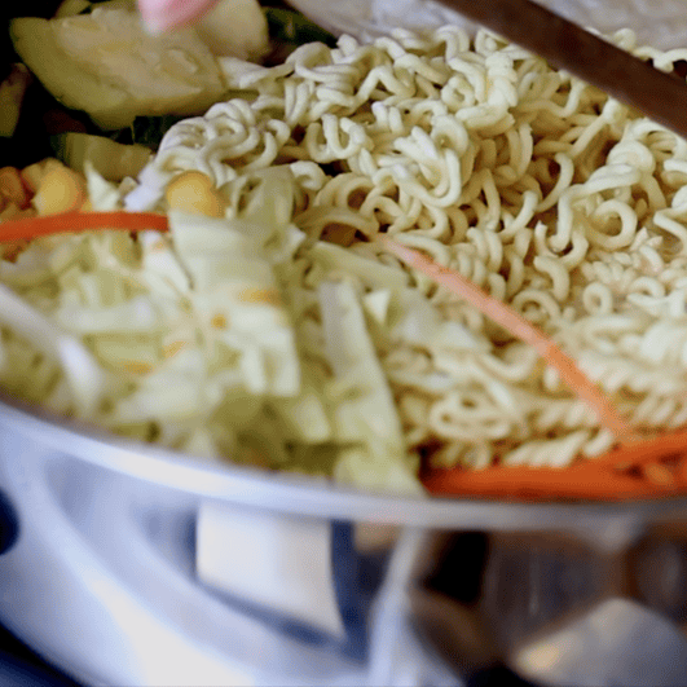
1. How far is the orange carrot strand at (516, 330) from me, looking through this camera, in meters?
0.314 m
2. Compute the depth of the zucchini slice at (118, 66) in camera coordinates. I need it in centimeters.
38.6 cm
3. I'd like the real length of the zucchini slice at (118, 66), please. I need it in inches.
1.8 in
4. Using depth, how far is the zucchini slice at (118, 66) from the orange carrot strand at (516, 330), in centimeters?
12.3 cm
